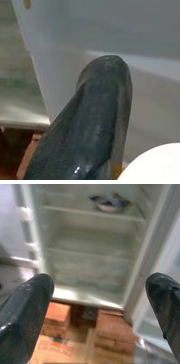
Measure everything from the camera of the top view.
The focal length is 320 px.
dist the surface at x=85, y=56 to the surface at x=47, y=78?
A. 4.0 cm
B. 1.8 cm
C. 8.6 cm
C
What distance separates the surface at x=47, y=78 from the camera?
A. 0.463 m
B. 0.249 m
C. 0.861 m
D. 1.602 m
A
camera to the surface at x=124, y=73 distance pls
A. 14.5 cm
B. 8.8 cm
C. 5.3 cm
B
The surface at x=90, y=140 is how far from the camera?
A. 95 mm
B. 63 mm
B
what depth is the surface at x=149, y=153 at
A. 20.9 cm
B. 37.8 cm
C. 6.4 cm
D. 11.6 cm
C
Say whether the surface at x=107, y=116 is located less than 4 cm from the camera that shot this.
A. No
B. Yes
A
